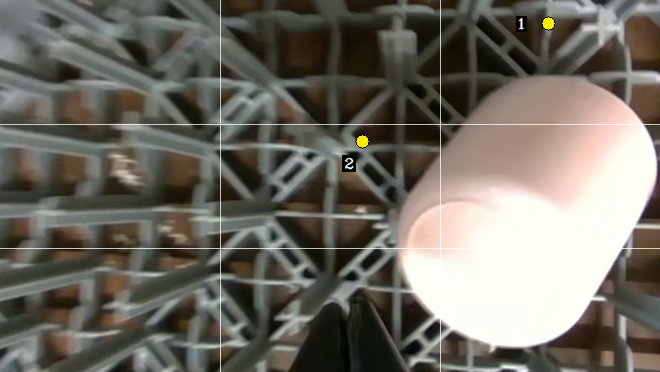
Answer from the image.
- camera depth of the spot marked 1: 232 millimeters
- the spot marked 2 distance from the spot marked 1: 114 millimeters
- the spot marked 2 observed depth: 258 millimeters
